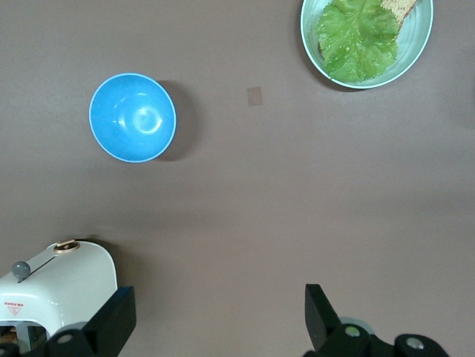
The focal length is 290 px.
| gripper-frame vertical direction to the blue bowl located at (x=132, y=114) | up |
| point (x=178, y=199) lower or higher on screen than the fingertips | higher |
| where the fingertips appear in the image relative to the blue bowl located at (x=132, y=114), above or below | below |
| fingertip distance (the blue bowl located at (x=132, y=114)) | 39.6 cm |
